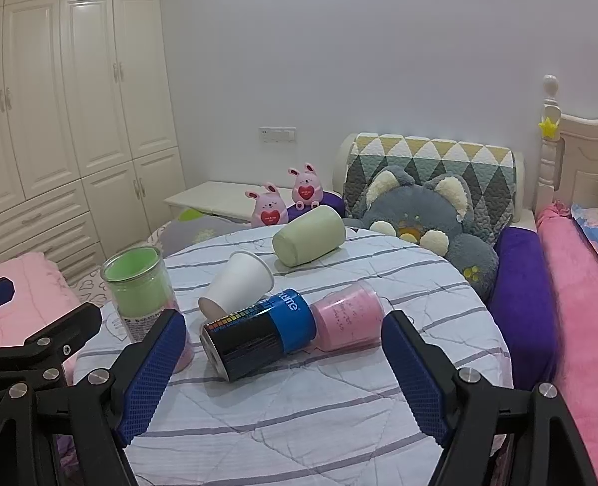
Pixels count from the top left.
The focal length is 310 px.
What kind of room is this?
It looks like a bedroom, with cream cabinets and pink bedding.
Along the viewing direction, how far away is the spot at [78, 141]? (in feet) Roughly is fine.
Approx. 5 ft.
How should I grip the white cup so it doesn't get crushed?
Lightly, around its sides, with low force.
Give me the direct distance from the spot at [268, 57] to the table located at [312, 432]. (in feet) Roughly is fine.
Approx. 5 ft.
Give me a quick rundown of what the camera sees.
A two-fingered gripper is facing a group of cups, a jar and a can on a cloth-covered round surface. Behind them are a grey plush toy, two pink piggy-like figures and a patterned cushion or cover on a seat. Cream cabinets stand on the left, and there's pink bedding on both sides.
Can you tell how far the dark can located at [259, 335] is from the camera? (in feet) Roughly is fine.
Approx. 1 ft.
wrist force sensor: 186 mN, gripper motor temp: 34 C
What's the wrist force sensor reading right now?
186 mN
